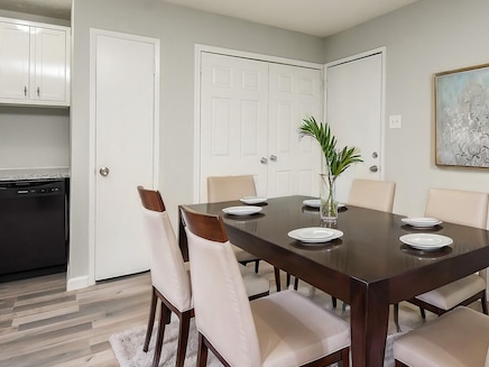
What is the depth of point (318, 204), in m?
2.357
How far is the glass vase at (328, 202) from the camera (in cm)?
184.7
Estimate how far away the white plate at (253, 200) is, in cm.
241.8
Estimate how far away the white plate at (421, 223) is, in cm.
178.9
